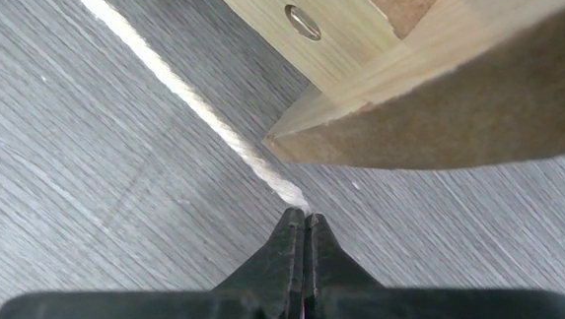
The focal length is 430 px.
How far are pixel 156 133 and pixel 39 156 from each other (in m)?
0.04

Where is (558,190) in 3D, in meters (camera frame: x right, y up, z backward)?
(0.144, -0.016, -0.211)

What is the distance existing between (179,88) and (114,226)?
0.207 ft

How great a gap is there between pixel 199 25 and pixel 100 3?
3.9 cm

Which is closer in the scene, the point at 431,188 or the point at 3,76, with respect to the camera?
the point at 3,76

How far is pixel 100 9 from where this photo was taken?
177 mm

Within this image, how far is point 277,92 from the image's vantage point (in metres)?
0.19

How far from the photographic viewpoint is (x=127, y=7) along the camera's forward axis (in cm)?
17.9

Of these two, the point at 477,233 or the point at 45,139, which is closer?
the point at 45,139

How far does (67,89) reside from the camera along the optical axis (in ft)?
0.58

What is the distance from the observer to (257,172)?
18.7 cm

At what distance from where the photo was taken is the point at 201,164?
18.4cm

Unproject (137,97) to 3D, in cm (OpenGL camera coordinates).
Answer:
(-5.9, 2.5, -18.0)

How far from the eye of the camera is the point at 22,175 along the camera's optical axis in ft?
0.57

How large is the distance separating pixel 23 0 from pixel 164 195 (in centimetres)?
9.3

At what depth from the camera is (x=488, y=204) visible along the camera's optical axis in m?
0.20

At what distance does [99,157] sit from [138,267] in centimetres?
4.8

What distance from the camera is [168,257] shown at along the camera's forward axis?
0.597 feet

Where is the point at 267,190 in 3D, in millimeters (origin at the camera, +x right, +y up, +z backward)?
(-6, -14, -188)

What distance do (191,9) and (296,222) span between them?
0.10m
